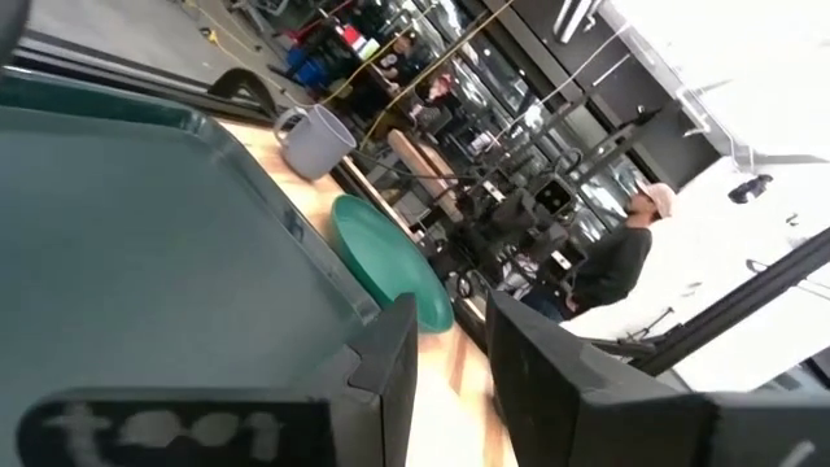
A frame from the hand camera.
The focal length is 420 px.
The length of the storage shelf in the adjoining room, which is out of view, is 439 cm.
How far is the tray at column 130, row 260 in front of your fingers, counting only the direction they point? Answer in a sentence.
I'd say 16.8 cm.
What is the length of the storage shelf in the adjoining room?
The storage shelf is 439 cm long.
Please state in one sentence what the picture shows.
The picture shows a gripper's view of a tabletop with household items in a workspace where people and equipment are visible.
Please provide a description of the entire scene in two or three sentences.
The photograph shows a tilted view of an indoor workspace, with dark gripper fingers in the foreground above a light wooden surface. Several items rest on that surface, including a large dark green tray. Equipment, cables and people are visible in the background.
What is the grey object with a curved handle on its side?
The object is a mug.
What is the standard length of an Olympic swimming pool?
50 metres.
